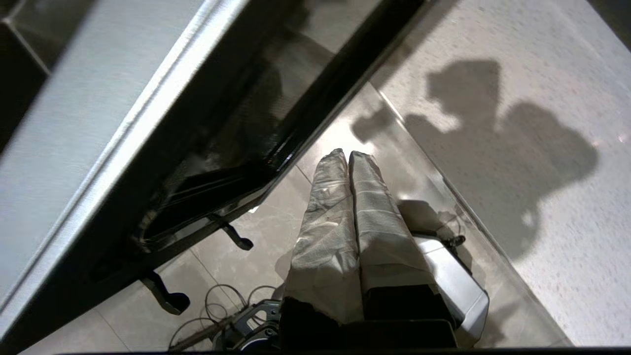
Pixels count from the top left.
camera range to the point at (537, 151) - 32.2 cm.
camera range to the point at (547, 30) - 29.9 cm.
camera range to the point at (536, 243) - 33.5 cm.
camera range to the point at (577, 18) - 29.3 cm.
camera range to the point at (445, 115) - 32.7 cm.
